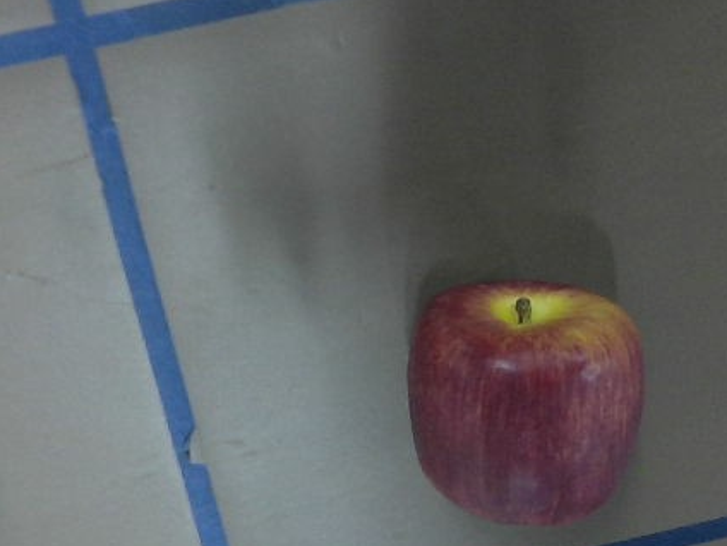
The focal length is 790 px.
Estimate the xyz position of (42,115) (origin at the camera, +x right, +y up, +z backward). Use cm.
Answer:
(-10.7, 5.2, -26.5)

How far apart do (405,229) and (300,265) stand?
40mm

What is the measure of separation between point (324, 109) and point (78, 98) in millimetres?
82

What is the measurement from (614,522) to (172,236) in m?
0.21

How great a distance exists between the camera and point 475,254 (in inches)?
11.40

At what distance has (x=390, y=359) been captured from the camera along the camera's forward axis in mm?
297

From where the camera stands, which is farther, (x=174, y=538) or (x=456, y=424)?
(x=174, y=538)

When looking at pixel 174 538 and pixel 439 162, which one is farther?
pixel 174 538

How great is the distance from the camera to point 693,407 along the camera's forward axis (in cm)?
31.1

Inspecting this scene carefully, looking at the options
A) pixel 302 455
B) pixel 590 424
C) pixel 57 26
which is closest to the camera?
pixel 590 424

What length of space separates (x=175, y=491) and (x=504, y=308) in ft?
0.48

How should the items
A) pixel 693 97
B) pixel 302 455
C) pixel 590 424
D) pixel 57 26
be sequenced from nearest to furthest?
1. pixel 590 424
2. pixel 57 26
3. pixel 693 97
4. pixel 302 455

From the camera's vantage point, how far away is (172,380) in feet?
0.96

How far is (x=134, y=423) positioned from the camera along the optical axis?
0.29m

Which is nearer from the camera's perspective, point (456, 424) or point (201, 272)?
point (456, 424)

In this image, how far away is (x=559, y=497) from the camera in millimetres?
237

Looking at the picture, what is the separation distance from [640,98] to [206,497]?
0.22 m

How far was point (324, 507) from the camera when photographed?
30.9 centimetres

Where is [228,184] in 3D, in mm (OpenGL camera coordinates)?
(-47, 30, -276)

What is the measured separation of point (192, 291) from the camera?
0.28 metres

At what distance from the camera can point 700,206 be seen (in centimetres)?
29.1

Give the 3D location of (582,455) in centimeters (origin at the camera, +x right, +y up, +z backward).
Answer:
(6.4, -5.3, -23.2)

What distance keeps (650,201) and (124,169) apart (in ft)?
0.61
